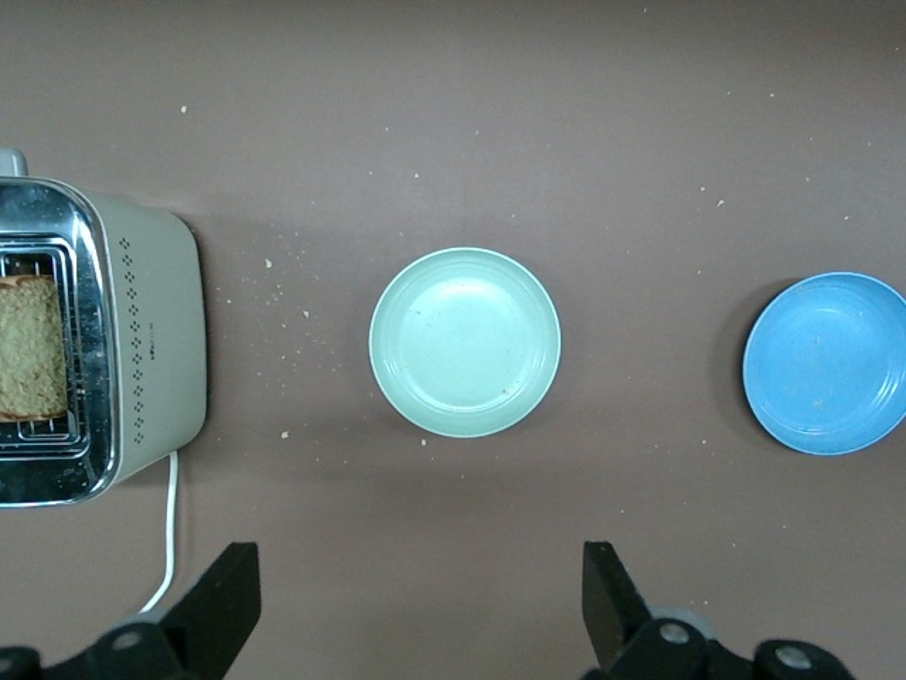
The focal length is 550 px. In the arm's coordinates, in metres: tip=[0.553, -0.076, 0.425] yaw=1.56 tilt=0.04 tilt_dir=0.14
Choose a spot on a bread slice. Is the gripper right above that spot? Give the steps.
Bread slice: pixel (33, 364)
Where the gripper would land: (445, 352)
Error right in the image ≈ -0.299 m
Error up in the image ≈ 0.024 m (measured parallel to the ground, though from here the point appears below the landing spot)
Image right, in the arm's axes = (cos(yaw), sin(yaw)) = (cos(1.56), sin(1.56)) = (0.011, 1.000)
Image up, in the arm's axes = (-sin(yaw), cos(yaw)) = (-1.000, 0.011)
Move = error right × image right + error up × image up = -0.299 × (0.011, 1.000) + 0.024 × (-1.000, 0.011) = (-0.027, -0.299) m
New position = tip + move = (0.553, -0.076) + (-0.027, -0.299) = (0.526, -0.375) m
Length of the move = √((-0.027)² + (-0.299)²) = 0.300 m
Lined up (within 0.02 m)? 0.300 ≥ 0.02, so no
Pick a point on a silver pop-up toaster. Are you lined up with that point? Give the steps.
Silver pop-up toaster: pixel (121, 258)
Where the gripper would land: (445, 352)
Error right in the image ≈ -0.248 m
Error up in the image ≈ 0.100 m
Image right, in the arm's axes = (cos(yaw), sin(yaw)) = (cos(1.56), sin(1.56)) = (0.011, 1.000)
Image up, in the arm's axes = (-sin(yaw), cos(yaw)) = (-1.000, 0.011)
Move = error right × image right + error up × image up = -0.248 × (0.011, 1.000) + 0.100 × (-1.000, 0.011) = (-0.103, -0.247) m
New position = tip + move = (0.553, -0.076) + (-0.103, -0.247) = (0.450, -0.323) m
Length of the move = √((-0.103)² + (-0.247)²) = 0.268 m
Lined up (within 0.02 m)? 0.268 ≥ 0.02, so no
